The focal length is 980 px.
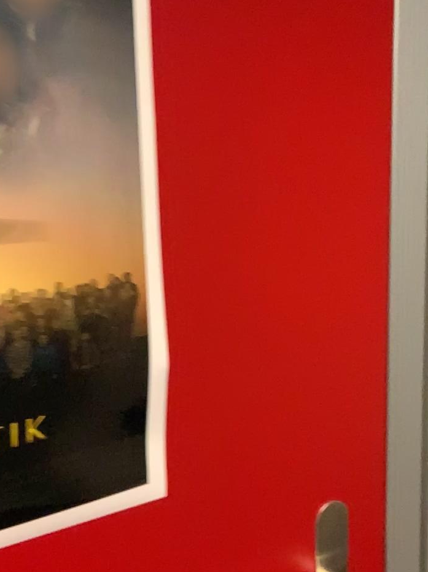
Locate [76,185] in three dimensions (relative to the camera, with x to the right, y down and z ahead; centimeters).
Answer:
(-10, -7, 73)

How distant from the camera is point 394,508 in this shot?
1.00m

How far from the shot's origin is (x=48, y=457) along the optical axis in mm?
769

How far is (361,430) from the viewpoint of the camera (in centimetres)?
96

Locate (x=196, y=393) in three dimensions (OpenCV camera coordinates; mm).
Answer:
(-15, 91, 845)

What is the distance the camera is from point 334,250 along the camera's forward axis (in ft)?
2.96

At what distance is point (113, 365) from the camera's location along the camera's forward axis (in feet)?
2.57

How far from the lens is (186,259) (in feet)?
2.67

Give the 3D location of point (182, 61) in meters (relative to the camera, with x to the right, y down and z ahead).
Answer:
(-0.02, -0.18, 0.78)

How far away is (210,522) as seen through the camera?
2.89 ft

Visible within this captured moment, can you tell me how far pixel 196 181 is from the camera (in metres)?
0.81

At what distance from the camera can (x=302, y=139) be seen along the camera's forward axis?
86 cm
